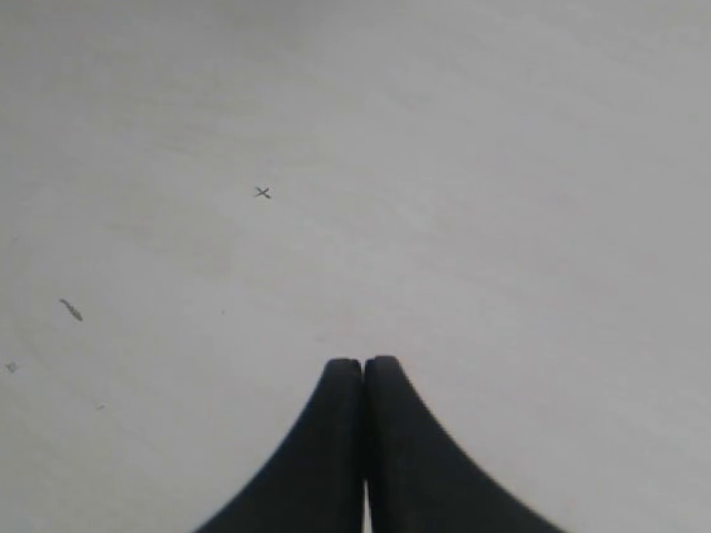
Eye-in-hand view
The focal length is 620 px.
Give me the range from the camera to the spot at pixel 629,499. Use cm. Approx. 26.9 centimetres.
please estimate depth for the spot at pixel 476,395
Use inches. Approx. 11.1 inches.
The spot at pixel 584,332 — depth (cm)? Approx. 30.5 centimetres.
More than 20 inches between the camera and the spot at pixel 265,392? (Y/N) N.
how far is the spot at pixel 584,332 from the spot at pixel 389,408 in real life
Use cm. Approx. 23.4 centimetres.
